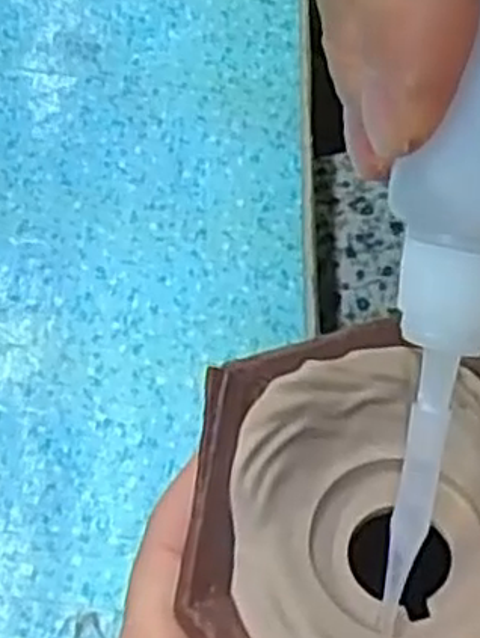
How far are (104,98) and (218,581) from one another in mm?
162

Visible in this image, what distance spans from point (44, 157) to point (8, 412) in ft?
0.239

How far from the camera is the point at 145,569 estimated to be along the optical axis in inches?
6.30

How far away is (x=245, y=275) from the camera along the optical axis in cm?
25.7

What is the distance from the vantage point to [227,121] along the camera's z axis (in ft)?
0.902

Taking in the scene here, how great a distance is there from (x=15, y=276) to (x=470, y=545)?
5.53 inches

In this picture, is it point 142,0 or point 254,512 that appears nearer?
point 254,512

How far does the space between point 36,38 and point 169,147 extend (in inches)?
2.13

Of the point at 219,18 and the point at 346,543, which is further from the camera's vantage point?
the point at 219,18

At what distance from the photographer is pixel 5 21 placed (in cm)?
28.1

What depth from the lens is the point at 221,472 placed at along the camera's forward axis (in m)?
0.157

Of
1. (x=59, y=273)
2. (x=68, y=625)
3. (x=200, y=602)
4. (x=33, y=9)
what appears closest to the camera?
(x=200, y=602)

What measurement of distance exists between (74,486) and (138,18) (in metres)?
0.142

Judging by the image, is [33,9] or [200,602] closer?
[200,602]

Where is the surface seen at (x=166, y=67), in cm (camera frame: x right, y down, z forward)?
(-2.2, -7.5, 28.1)

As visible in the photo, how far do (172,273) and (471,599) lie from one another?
12.8 cm

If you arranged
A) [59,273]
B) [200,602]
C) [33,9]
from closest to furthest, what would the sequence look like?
[200,602], [59,273], [33,9]

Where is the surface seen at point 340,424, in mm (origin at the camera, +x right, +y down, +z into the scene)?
(16, 17, 161)

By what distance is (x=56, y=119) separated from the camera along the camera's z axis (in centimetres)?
26.9

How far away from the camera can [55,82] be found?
27.4cm

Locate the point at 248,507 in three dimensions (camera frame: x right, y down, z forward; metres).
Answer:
(0.001, 0.029, 0.155)

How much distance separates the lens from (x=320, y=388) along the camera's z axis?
0.513ft

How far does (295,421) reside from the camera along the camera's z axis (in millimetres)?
157
